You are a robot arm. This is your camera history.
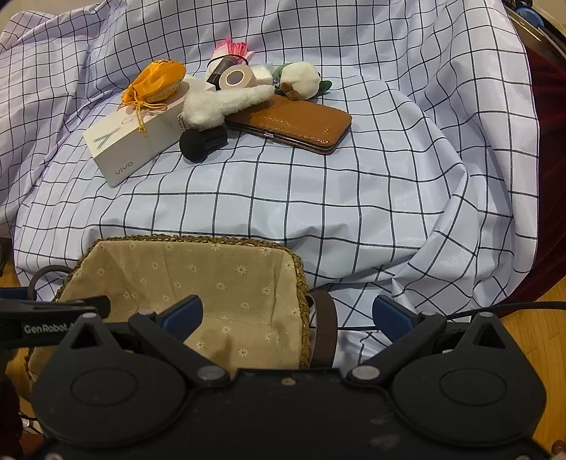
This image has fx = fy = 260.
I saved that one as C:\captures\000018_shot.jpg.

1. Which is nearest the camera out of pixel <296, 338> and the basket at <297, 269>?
Pixel <296, 338>
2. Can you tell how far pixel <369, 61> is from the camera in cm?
37.2 cm
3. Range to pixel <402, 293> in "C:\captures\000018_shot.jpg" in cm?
23.7 cm
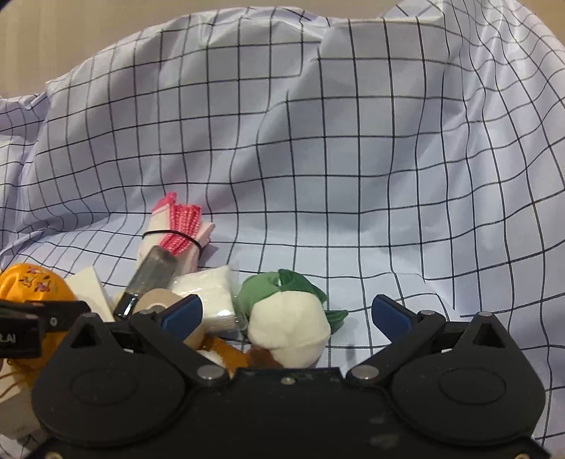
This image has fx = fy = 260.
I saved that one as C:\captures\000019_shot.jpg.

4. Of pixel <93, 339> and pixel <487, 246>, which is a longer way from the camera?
Pixel <487, 246>
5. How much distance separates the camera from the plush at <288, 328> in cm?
15.6 cm
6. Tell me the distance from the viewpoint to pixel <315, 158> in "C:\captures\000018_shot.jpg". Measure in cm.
27.0 cm
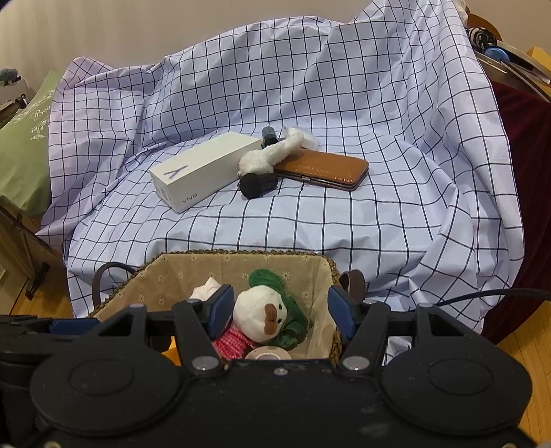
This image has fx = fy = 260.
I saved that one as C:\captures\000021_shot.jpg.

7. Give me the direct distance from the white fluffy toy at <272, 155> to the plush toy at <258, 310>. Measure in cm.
23.6 cm
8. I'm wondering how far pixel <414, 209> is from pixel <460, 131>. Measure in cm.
13.2 cm
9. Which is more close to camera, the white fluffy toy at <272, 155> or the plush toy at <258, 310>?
The plush toy
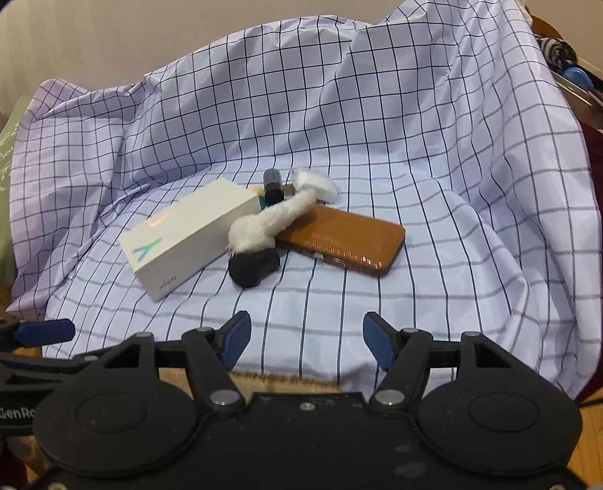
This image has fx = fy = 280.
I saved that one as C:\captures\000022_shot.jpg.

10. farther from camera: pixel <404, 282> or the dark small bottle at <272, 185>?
The dark small bottle at <272, 185>
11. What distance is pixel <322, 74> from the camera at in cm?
41.5 cm
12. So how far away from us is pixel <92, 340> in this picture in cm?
25.7 cm
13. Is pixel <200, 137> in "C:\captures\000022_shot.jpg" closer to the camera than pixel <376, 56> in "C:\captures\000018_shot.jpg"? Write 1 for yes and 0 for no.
0
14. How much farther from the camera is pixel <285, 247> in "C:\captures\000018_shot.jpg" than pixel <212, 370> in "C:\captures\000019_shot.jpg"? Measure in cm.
17.2 cm
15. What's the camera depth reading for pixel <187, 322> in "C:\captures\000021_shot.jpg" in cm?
7.5 cm
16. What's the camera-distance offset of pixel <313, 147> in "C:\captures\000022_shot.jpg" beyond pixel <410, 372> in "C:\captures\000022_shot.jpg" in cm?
41.6 cm
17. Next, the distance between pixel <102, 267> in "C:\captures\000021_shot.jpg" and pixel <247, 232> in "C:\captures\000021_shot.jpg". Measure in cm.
18.3 cm
